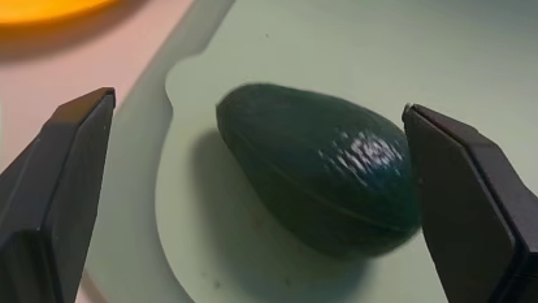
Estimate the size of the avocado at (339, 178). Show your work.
Physical span ≈ 7.2 cm
Edges: (281, 86), (386, 252)
Span in pixels = sqrt((386 - 281)^2 + (252 - 86)^2) = 196 px
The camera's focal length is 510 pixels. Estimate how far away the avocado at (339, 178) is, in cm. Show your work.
Depth = focal length * physical span / span in pixels = 510 * 7.2 / 196 = 18.7 cm
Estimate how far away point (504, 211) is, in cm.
8.3
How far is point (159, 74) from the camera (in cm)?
26.6
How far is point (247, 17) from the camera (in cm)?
28.7
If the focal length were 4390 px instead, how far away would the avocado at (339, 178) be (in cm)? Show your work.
Depth = focal length * physical span / span in pixels = 4390 * 7.2 / 196 = 161.3 cm
